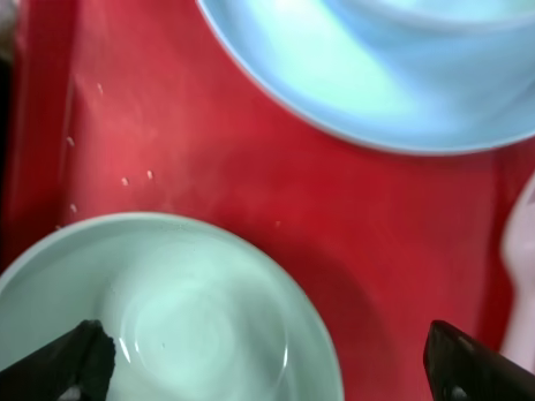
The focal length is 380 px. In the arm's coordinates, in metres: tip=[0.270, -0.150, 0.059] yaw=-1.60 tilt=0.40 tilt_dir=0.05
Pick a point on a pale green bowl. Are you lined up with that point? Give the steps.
Pale green bowl: at (166, 323)
Going straight down, the gripper lands at: (271, 284)
Gap right in the image: about -0.045 m
Gap up in the image: about -0.020 m
Image right, in the arm's axes = (cos(yaw), sin(yaw)) = (cos(-1.60), sin(-1.60)) = (-0.029, -1.000)
Image up, in the arm's axes = (-sin(yaw), cos(yaw)) = (1.000, -0.029)
Move = gap right * image right + gap up * image up = -0.045 * (-0.029, -1.000) + (-0.020) * (1.000, -0.029) = (-0.019, 0.046) m
Goal = tip + move = (0.270, -0.150) + (-0.019, 0.046) = (0.251, -0.104) m
Length of the move = sqrt((-0.019)^2 + 0.046^2) = 0.050 m
Lined up (within 0.02 m)? 0.050 >= 0.02, so no
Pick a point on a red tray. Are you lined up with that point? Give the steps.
Red tray: at (246, 173)
Going straight down, the gripper lands at: (271, 284)
Gap right in the image: about -0.011 m
Gap up in the image: about 0.045 m
Image right, in the arm's axes = (cos(yaw), sin(yaw)) = (cos(-1.60), sin(-1.60)) = (-0.029, -1.000)
Image up, in the arm's axes = (-sin(yaw), cos(yaw)) = (1.000, -0.029)
Move = gap right * image right + gap up * image up = -0.011 * (-0.029, -1.000) + 0.045 * (1.000, -0.029) = (0.045, 0.010) m
Goal = tip + move = (0.270, -0.150) + (0.045, 0.010) = (0.315, -0.140) m
Length of the move = sqrt(0.045^2 + 0.010^2) = 0.046 m
Lined up (within 0.02 m)? 0.046 >= 0.02, so no
